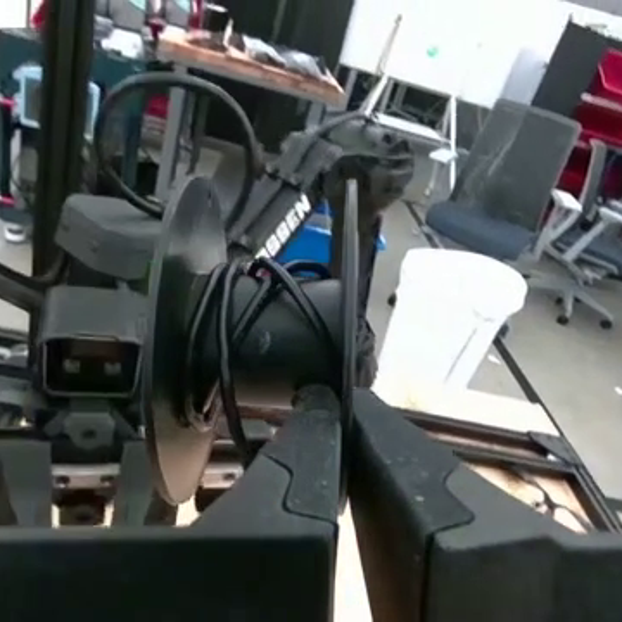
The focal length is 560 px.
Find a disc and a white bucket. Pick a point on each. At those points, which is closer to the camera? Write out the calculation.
Disc: at (189, 256), depth ≈ 12.4 cm
White bucket: at (462, 291), depth ≈ 182.4 cm
Compare the depths: 12.4 < 182.4
Closer to the camera: disc
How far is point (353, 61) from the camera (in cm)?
461.7
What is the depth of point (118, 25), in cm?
231.6
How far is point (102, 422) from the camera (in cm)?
27.0
